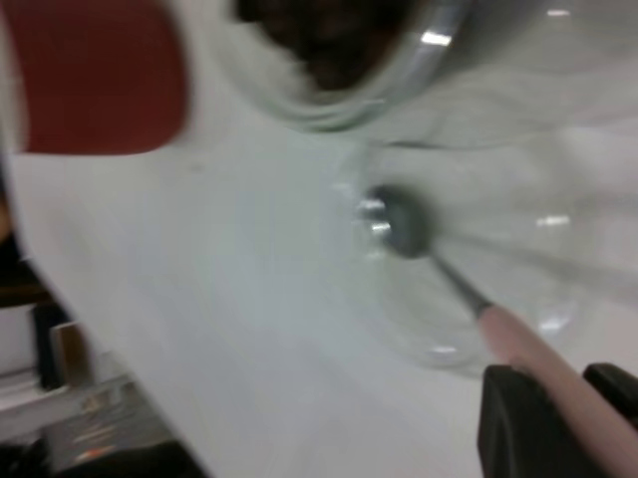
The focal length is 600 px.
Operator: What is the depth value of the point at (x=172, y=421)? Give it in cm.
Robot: 47.1 cm.
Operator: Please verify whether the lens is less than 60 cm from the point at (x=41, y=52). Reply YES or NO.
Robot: YES.
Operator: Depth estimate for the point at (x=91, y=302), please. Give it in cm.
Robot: 59.3 cm.
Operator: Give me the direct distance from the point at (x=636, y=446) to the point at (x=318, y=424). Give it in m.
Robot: 0.197 m.
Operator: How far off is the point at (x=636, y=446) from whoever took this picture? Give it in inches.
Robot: 4.2 in.
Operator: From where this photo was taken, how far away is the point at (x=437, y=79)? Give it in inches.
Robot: 7.2 in.
